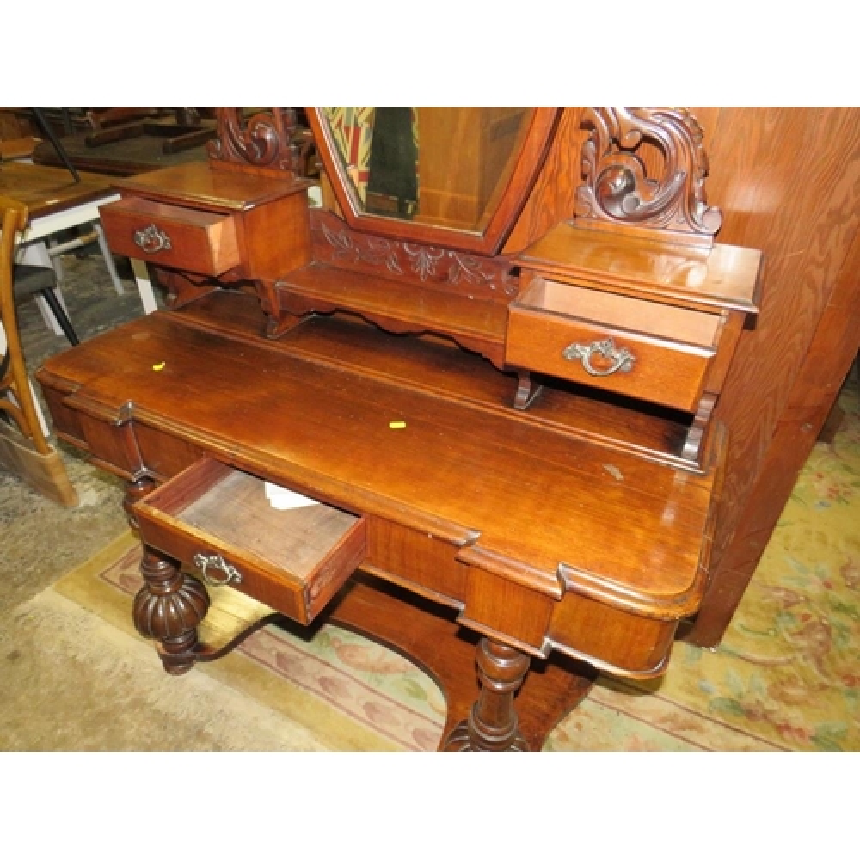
In this picture, how far from the camera is the mirror frame, in m? 1.55 metres.
how long is the thing, the small jewellery drawer at pixel (x=253, y=539)
In m, please. 0.38 metres.
How far back from the lens is the mirror glass, in m? 1.52 metres.
So how far away from us is the small jewellery drawer at pixel (x=253, y=539) in this picture, in m? 1.42 metres.
